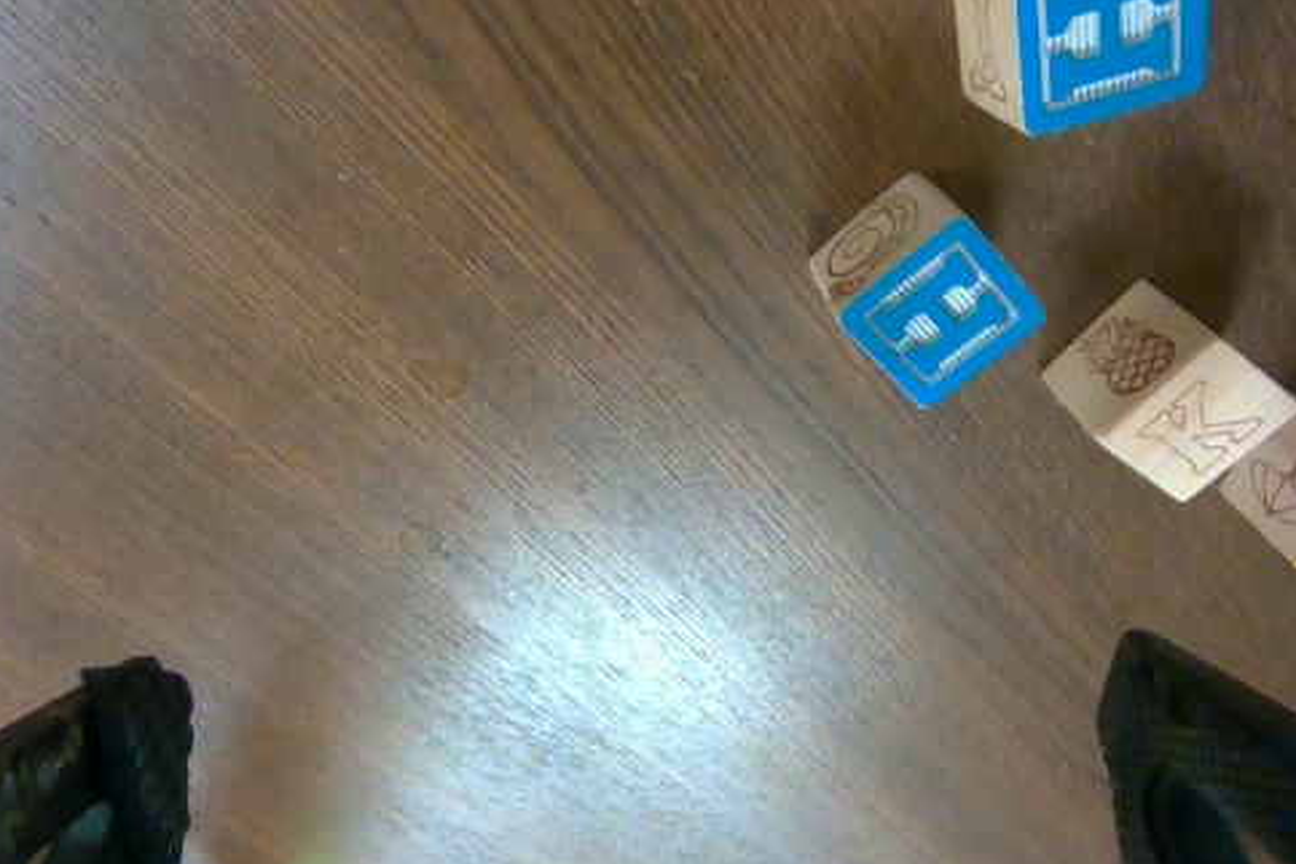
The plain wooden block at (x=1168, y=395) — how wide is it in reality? 0.040 meters.
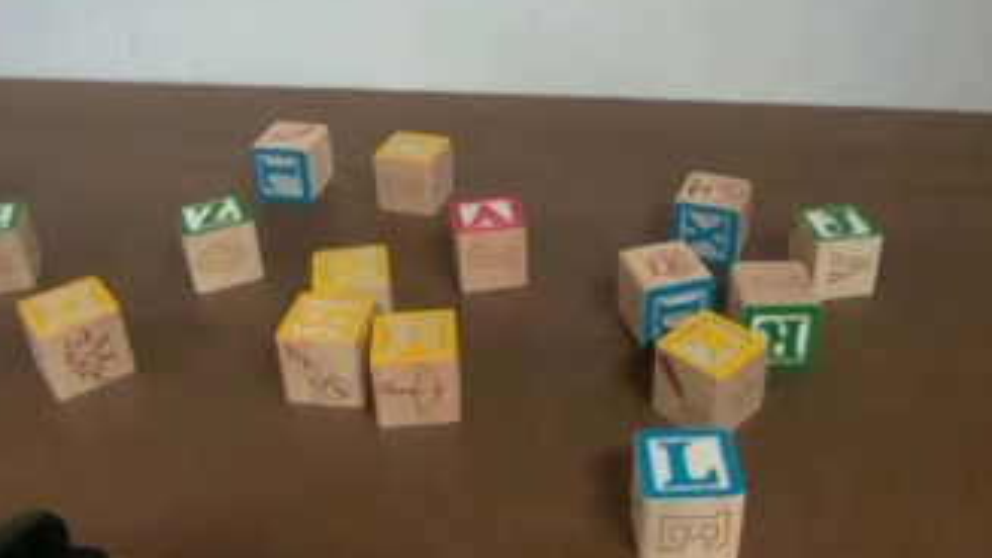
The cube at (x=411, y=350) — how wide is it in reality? 0.030 meters.
